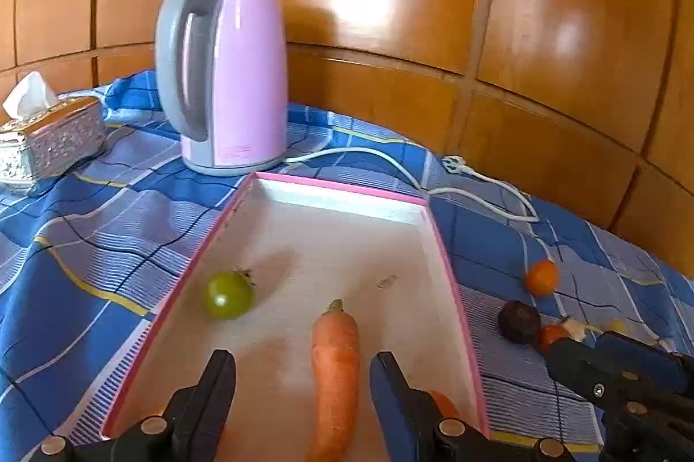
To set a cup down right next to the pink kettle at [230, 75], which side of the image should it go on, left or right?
Left

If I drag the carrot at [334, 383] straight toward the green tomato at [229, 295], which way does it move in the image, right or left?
Left

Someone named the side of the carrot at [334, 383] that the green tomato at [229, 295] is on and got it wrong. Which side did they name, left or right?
Right

